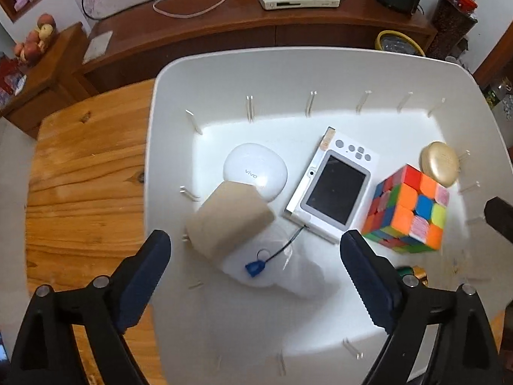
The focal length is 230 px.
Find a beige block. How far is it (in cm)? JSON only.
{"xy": [234, 214], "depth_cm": 15.7}
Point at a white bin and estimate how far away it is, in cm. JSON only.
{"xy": [234, 344], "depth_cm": 15.4}
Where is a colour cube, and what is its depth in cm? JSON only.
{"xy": [406, 214], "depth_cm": 13.8}
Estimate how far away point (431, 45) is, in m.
0.861
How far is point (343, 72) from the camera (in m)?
0.176
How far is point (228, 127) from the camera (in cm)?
22.2
